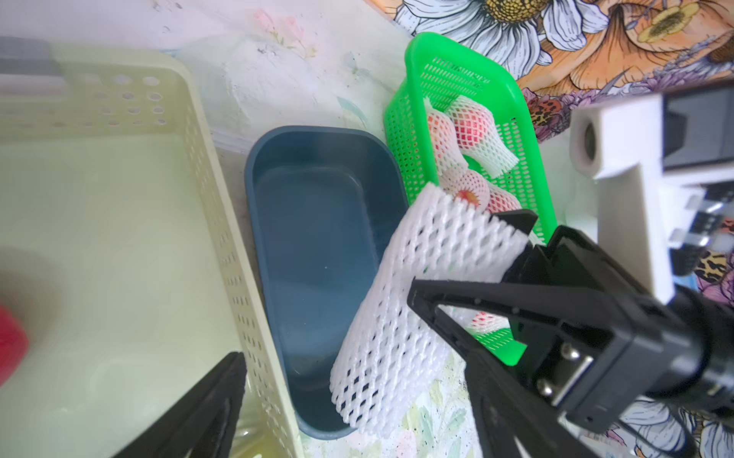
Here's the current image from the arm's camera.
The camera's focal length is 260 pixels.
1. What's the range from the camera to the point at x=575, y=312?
around 9.5 centimeters
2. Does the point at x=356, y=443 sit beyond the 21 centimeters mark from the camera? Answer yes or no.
yes
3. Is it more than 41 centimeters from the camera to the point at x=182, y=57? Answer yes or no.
no
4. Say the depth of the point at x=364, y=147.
around 28.1 centimeters
